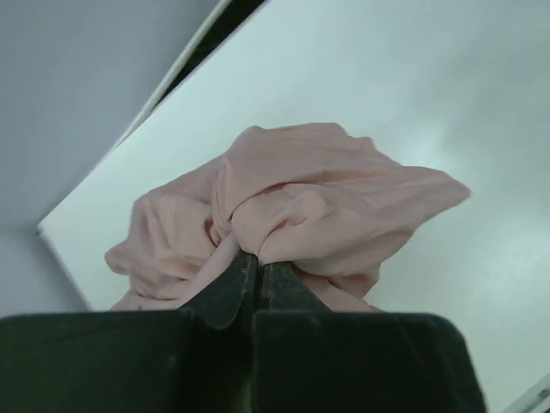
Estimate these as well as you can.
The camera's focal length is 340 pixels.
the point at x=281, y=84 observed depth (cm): 54.5
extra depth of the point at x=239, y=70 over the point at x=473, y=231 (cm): 10.1
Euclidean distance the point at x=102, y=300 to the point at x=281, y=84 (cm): 46.4
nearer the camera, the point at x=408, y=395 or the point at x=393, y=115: point at x=408, y=395
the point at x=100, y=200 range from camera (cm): 58.3
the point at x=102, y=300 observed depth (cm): 55.8
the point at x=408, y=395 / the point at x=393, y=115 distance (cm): 52.6
